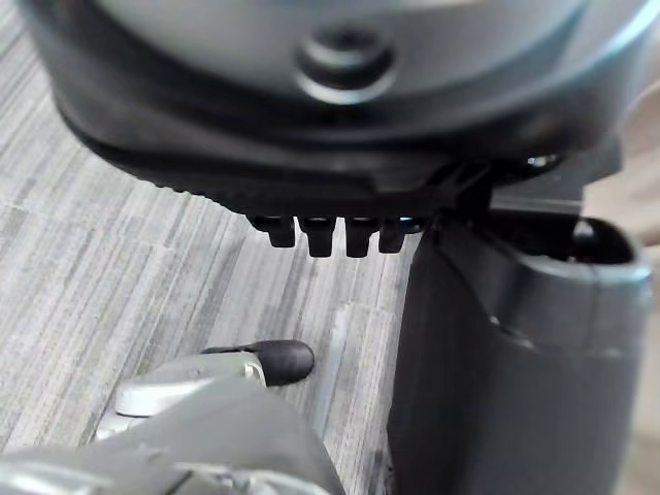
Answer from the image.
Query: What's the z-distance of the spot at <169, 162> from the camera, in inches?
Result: about 2.2 inches
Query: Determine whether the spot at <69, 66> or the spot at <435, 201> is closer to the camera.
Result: the spot at <69, 66>
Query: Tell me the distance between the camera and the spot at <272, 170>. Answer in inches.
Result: about 2.2 inches
